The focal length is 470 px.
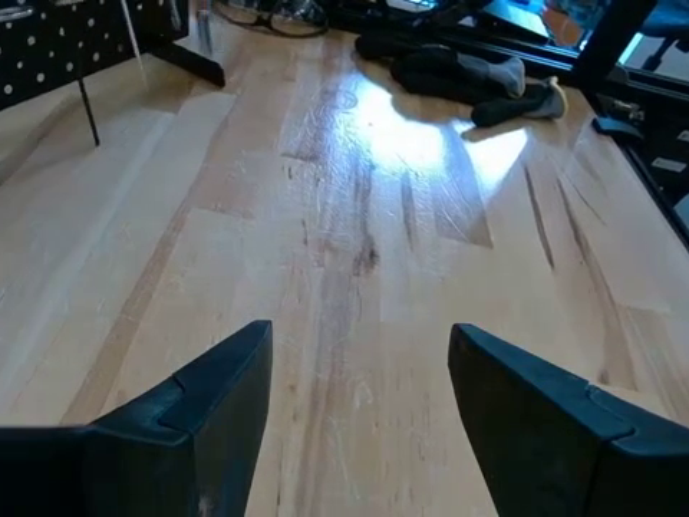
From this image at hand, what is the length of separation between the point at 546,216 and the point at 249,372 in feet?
1.232

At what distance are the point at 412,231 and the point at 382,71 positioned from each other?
26.7cm

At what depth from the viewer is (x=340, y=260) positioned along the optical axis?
0.307m

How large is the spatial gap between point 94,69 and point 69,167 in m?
0.139

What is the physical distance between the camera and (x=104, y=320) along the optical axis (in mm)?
232

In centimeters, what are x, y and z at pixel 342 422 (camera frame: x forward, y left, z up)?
(22.9, 0.2, -8.1)

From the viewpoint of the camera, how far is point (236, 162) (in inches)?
13.86

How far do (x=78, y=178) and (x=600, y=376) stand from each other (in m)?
0.358

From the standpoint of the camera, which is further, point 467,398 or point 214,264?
point 214,264

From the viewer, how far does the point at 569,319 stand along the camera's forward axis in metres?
0.323

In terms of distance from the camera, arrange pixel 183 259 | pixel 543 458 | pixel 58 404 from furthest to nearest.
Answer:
pixel 183 259
pixel 58 404
pixel 543 458

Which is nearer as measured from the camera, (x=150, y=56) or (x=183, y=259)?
(x=183, y=259)

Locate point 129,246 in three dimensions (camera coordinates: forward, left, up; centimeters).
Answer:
(27.1, 13.0, 0.7)

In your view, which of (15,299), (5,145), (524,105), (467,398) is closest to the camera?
(467,398)

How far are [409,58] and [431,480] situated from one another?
42.4 cm

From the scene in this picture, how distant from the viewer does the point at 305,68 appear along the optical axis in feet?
1.616

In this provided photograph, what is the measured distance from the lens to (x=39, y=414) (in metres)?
0.193

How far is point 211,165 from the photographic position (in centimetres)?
34.2

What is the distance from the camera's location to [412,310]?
0.292 metres

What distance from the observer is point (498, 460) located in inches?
3.28

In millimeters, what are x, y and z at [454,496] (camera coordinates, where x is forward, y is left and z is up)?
(219, -51, -111)

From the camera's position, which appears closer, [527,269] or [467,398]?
[467,398]

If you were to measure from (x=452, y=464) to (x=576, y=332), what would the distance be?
0.141 meters
